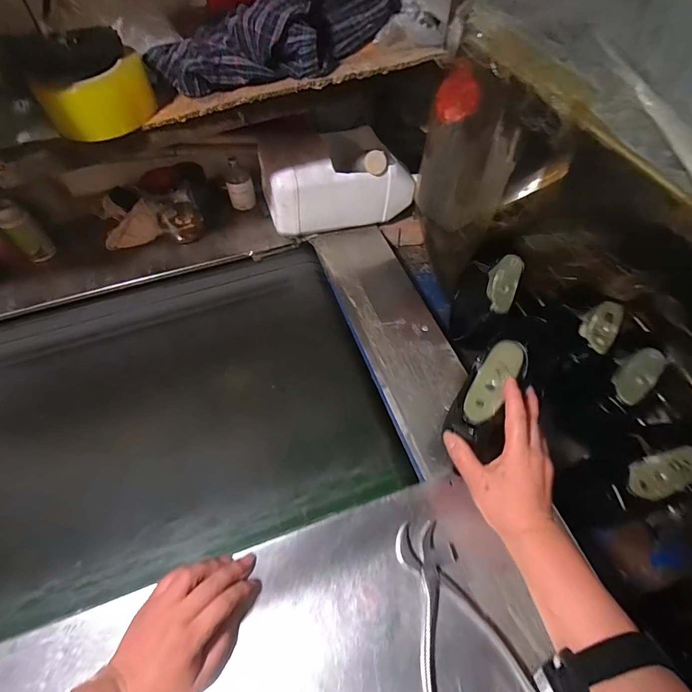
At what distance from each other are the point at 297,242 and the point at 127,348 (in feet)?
1.159

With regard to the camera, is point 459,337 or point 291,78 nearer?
point 291,78

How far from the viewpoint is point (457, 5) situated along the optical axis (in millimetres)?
471

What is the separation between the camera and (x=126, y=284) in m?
0.655

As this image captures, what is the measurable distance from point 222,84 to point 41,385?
1.879 ft

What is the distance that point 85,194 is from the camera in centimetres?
77.3

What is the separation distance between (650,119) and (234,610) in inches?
23.56

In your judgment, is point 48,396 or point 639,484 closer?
point 639,484

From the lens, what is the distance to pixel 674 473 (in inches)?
17.18

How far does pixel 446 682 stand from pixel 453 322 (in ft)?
1.542

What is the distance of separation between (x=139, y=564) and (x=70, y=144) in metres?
0.511

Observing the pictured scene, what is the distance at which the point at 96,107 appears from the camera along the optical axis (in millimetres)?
437

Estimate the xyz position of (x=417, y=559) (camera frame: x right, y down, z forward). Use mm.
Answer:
(80, 238, 428)

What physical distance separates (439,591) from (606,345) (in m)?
0.393

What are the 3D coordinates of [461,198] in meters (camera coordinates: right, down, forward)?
(0.192, -0.246, 0.639)

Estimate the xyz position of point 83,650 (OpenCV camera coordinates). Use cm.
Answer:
(-26.6, 30.9, 38.9)

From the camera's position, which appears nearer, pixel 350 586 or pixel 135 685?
pixel 135 685

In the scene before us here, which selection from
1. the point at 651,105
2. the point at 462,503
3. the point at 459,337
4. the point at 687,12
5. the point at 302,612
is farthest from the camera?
the point at 459,337

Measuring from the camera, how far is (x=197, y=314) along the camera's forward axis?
0.670m

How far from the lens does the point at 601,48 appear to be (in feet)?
1.147

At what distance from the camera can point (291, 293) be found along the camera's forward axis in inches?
27.55

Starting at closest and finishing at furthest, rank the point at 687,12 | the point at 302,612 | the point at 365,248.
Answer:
1. the point at 687,12
2. the point at 302,612
3. the point at 365,248

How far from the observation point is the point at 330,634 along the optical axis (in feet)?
1.310
